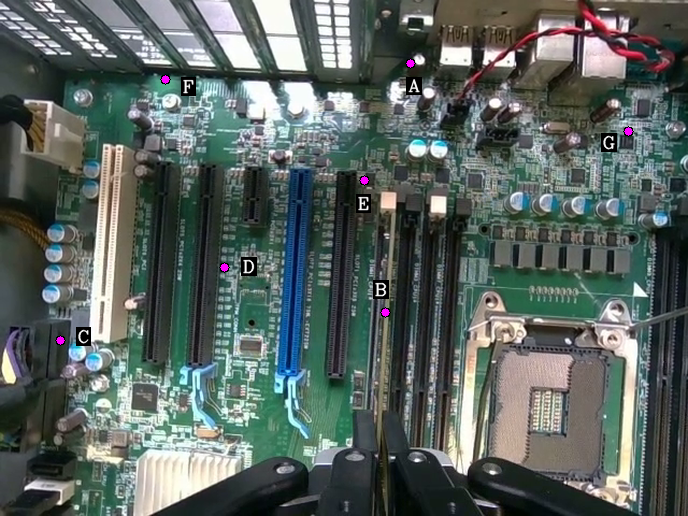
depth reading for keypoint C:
190 mm
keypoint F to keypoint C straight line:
129 mm
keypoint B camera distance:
183 mm
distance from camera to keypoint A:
185 mm
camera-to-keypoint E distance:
194 mm
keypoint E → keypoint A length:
54 mm
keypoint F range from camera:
197 mm
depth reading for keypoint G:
190 mm
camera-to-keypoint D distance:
195 mm
